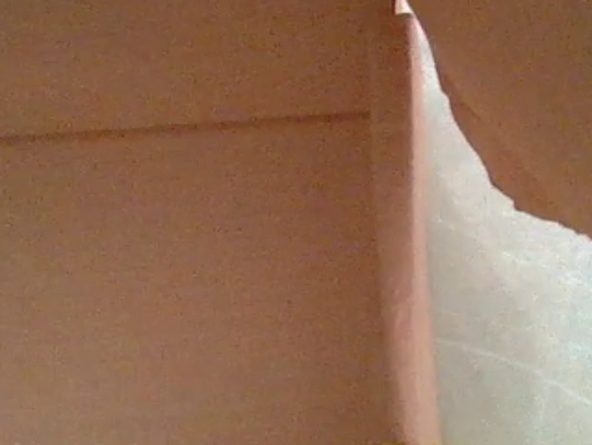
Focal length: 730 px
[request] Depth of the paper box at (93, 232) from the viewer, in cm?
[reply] 14.8 centimeters.
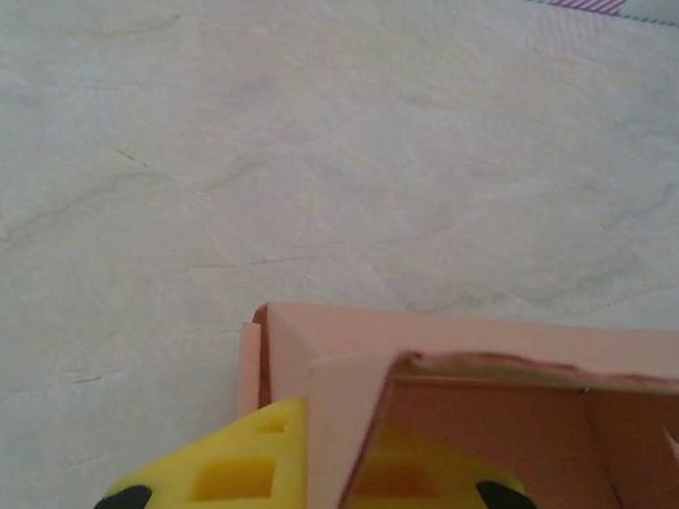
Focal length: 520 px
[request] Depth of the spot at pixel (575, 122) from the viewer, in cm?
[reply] 37.7 centimeters.
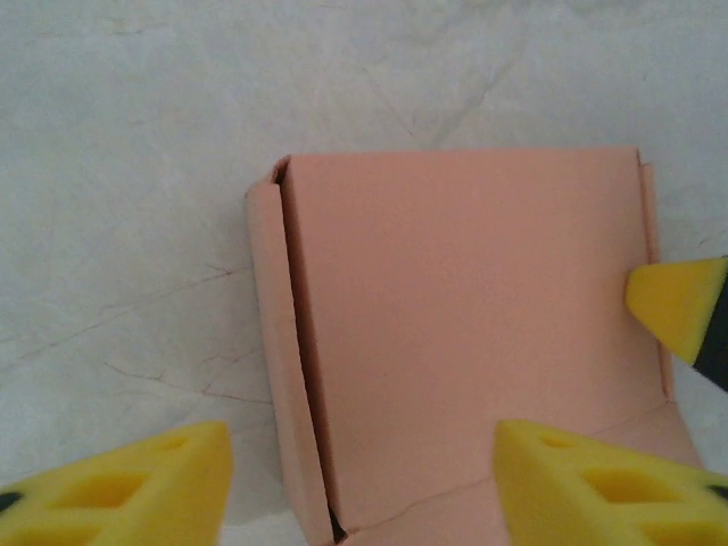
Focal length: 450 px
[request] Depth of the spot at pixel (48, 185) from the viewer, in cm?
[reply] 12.9 centimeters.
